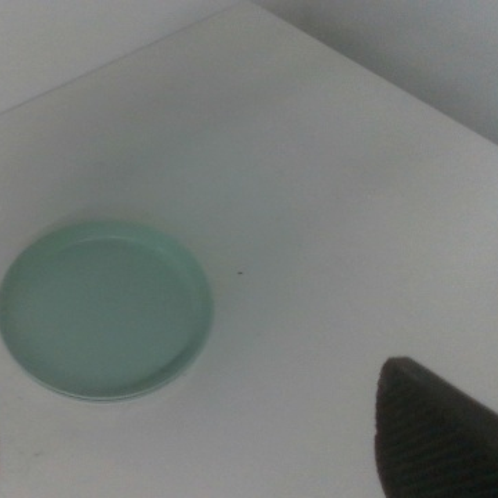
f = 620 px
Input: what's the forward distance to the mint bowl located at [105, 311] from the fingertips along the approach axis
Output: Something like 39.4 centimetres.
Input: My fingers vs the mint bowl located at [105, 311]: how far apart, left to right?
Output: I'd say 5.6 centimetres left.
